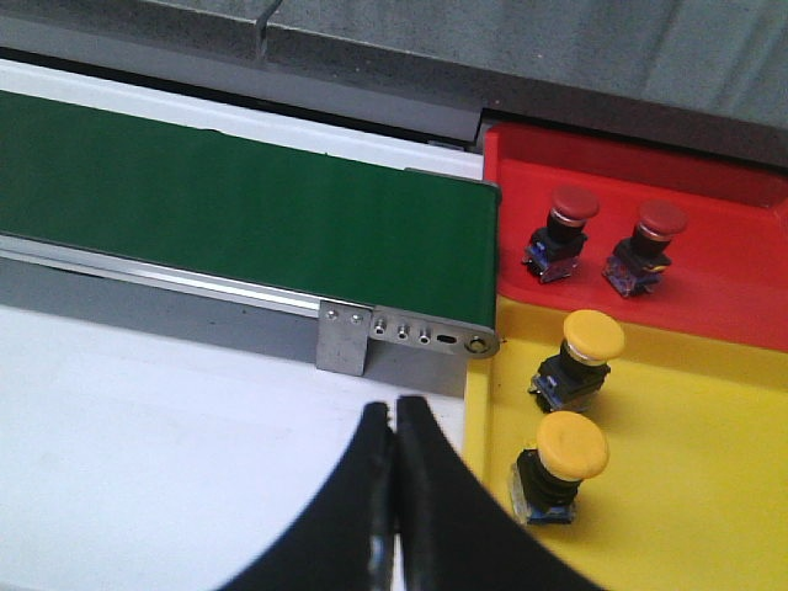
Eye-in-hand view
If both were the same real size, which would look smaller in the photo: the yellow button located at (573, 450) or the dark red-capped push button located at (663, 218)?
the dark red-capped push button
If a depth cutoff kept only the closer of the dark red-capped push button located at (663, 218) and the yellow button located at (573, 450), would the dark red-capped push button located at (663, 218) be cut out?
yes
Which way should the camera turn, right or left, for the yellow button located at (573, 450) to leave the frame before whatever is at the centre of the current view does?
left
